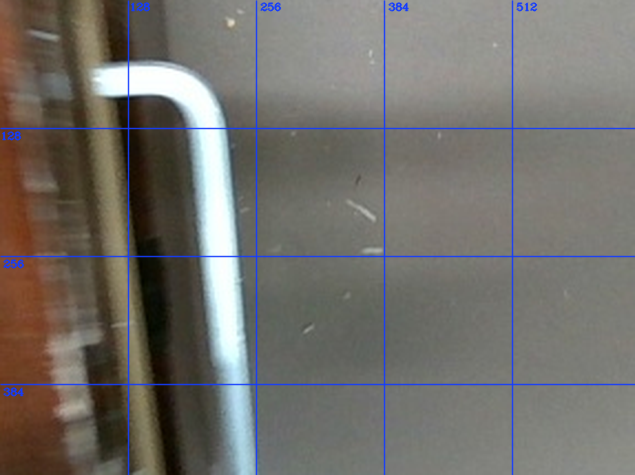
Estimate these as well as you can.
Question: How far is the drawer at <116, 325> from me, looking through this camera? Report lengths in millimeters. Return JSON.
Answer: {"estimate_mm": 219}

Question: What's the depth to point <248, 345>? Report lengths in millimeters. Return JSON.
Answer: {"estimate_mm": 425}

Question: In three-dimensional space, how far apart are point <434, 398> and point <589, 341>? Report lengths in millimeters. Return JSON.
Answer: {"estimate_mm": 84}

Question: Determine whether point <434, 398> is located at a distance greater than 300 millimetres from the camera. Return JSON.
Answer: {"estimate": true}

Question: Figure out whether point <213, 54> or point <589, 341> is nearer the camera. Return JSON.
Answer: {"estimate": "point <213, 54>"}

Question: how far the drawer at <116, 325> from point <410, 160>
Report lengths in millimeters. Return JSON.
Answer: {"estimate_mm": 213}

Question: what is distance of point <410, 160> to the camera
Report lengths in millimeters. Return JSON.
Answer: {"estimate_mm": 400}

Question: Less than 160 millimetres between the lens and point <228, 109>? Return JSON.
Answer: {"estimate": false}

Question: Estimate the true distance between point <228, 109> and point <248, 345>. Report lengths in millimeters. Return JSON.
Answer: {"estimate_mm": 119}

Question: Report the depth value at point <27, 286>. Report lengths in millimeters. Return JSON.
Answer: {"estimate_mm": 184}

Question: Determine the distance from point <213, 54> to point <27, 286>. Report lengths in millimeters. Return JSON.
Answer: {"estimate_mm": 213}

